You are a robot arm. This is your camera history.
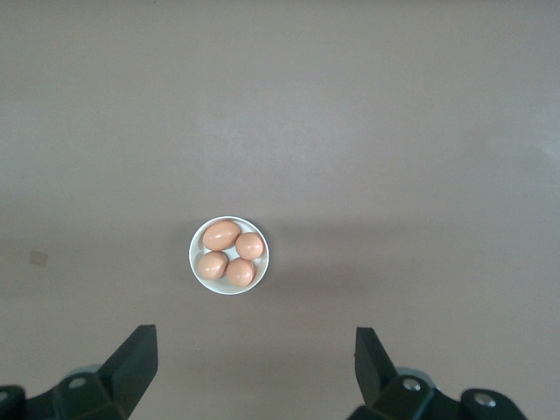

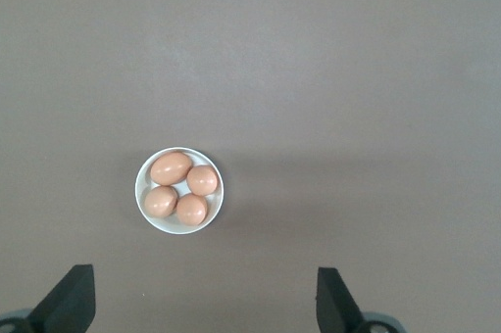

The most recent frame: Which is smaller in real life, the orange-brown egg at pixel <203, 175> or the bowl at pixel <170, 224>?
orange-brown egg
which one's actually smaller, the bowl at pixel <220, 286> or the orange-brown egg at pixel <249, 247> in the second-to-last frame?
orange-brown egg
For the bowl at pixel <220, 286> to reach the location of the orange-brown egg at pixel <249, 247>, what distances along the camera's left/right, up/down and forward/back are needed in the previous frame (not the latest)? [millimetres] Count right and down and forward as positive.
(45, -61, -15)
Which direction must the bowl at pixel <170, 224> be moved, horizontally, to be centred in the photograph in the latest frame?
right
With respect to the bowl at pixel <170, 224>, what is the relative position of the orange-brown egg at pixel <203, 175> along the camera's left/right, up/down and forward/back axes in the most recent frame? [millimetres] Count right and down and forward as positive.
(47, -68, -12)
